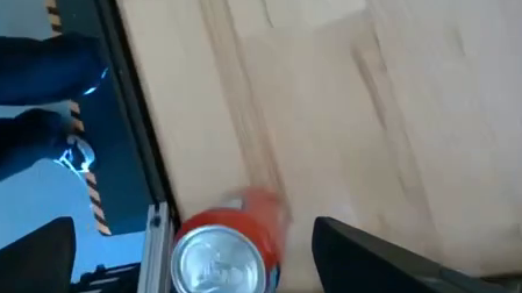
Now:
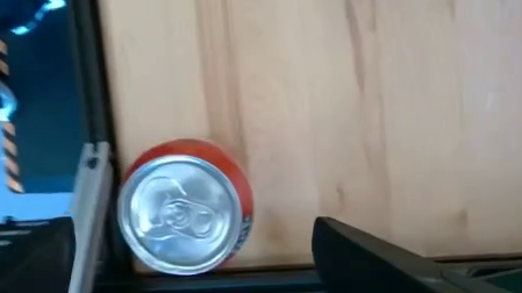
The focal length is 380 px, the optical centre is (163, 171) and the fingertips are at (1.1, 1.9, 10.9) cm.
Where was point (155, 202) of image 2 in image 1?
[198, 264]
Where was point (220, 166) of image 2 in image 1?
[244, 231]
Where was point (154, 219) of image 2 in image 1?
[199, 276]
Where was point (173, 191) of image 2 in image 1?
[210, 254]
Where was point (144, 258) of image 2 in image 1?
out of view
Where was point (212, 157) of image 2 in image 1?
[238, 223]
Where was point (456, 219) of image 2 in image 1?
[509, 234]
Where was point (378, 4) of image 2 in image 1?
[383, 46]
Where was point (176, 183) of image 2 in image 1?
[211, 247]
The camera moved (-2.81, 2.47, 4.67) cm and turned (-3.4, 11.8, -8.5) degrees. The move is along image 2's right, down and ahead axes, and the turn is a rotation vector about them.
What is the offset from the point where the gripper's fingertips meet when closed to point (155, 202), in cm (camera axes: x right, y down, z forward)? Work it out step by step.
Same point in image 1: (198, 264)
Lens distortion: small
With the camera's turn undone = (198, 264) rotated by (3.4, -11.8, 8.5) degrees = (107, 239)
Disparity in x = 107 - 155 = -48 px
Pixels from centre = 107 - 163 = -56 px
Depth = (focal length × move right - pixels from centre × move ahead) / disparity = (380 × (-2.81) - (-56) × 4.67) / (-48) = (-1067.8 - (-261.52)) / (-48) = -806.28 / (-48) = 16.8 cm
Right of the camera = (x - centre x) × depth / focal length = (155 - 163) × 16.8 / 380 = -0.4 cm
Down from the camera = (y - centre y) × depth / focal length = (202 - 171) × 16.8 / 380 = 1.4 cm
From the fingertips = (right, down, depth) - fingertips = (-0.4, 1.4, 16.8) - (1.1, 1.9, 10.9) = (-1.5, -0.5, 5.9) cm
If I closed now, would that point be between the fingertips? no
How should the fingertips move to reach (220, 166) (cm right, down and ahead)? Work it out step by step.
Same point in image 1: (244, 231)
Lens distortion: small
With the camera's turn undone = (244, 231) rotated by (3.4, -11.8, 8.5) degrees = (157, 212)
Disparity in x = 157 - 220 = -63 px
Pixels from centre = 157 - 163 = -6 px
Depth = (focal length × move right - pixels from centre × move ahead) / disparity = (380 × (-2.81) - (-6) × 4.67) / (-63) = (-1067.8 - (-28.02)) / (-63) = -1039.78 / (-63) = 16.5 cm
Right of the camera = (x - centre x) × depth / focal length = (220 - 163) × 16.5 / 380 = 2.5 cm
Down from the camera = (y - centre y) × depth / focal length = (166 - 171) × 16.5 / 380 = -0.2 cm
From the fingertips = (right, down, depth) - fingertips = (2.5, -0.2, 16.5) - (1.1, 1.9, 10.9) = (1.4, -2.1, 5.6) cm
If I closed now, would that point be between the fingertips? no
